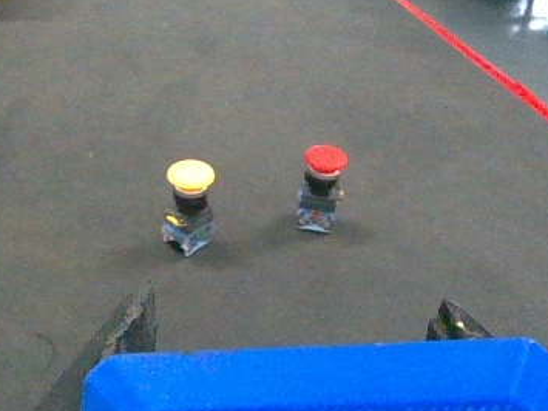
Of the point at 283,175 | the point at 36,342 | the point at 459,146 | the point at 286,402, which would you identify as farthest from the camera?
the point at 459,146

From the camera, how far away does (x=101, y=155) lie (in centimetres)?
68.3

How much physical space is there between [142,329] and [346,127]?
0.726 meters

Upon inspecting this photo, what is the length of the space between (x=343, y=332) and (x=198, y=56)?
0.582 meters

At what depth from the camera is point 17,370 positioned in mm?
434

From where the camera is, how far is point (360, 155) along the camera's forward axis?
746mm

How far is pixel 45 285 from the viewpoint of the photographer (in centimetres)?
50.5

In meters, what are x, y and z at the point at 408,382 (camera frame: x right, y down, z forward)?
(0.013, 0.018, 0.065)

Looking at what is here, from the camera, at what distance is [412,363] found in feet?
0.220

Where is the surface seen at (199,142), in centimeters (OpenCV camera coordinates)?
(-8.7, -7.4, 72.8)

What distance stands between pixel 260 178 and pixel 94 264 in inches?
8.47

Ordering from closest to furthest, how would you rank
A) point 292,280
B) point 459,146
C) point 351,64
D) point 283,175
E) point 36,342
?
point 36,342
point 292,280
point 283,175
point 459,146
point 351,64

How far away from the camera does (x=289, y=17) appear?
44.81 inches

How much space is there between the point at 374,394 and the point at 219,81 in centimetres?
84.5

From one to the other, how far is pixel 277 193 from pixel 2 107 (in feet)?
1.208

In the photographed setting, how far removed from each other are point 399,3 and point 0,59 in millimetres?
785

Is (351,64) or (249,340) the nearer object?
(249,340)

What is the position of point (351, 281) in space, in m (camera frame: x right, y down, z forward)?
(0.066, 0.066, 0.551)

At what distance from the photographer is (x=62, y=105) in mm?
769

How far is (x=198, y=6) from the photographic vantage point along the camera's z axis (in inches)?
44.80

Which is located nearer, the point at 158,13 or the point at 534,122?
the point at 534,122

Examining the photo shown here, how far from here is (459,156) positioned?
77.4cm

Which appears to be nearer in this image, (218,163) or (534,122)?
(218,163)
